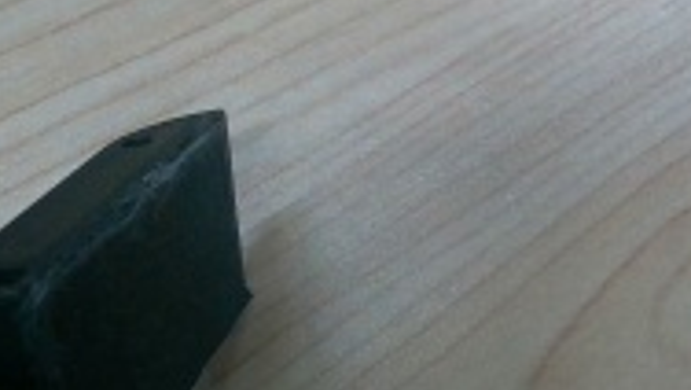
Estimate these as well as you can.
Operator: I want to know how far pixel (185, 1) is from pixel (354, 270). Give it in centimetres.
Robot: approx. 5.0 centimetres
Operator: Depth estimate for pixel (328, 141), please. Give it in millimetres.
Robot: approx. 111 millimetres
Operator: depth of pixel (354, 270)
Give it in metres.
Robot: approx. 0.104 metres
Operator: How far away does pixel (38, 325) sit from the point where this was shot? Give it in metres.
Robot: approx. 0.066 metres
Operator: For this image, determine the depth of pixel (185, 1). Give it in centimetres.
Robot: approx. 12.5 centimetres
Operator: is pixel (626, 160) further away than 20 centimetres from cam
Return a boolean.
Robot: false
